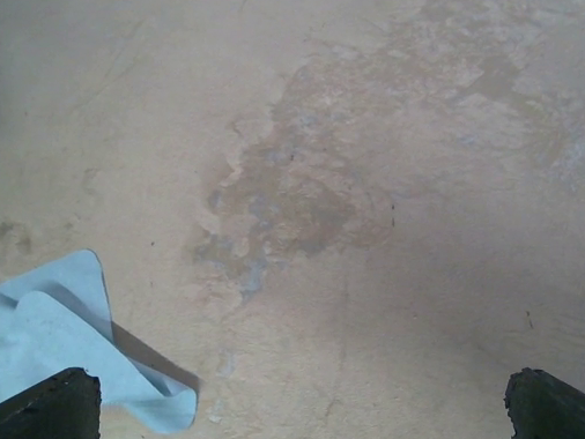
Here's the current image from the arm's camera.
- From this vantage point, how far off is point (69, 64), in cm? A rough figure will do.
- About 31 cm from the camera.
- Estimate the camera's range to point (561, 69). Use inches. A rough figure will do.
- It's about 10 in away.
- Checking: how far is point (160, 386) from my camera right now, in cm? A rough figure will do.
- 22 cm, roughly.
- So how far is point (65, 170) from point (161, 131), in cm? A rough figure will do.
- About 6 cm, straight-line.
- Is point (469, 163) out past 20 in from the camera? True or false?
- False
